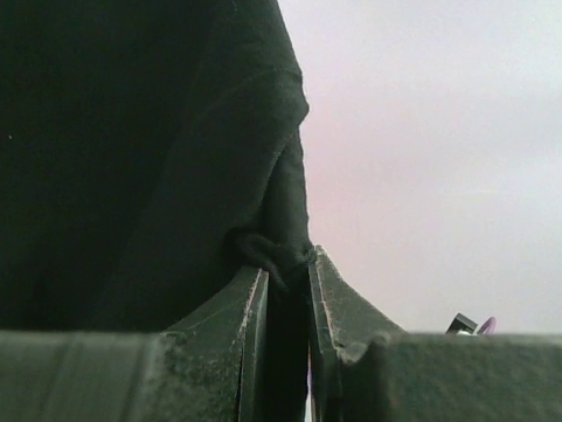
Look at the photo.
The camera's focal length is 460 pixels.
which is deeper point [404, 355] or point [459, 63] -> point [459, 63]
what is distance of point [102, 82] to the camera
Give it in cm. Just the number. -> 16.6
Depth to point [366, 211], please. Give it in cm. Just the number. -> 78.8
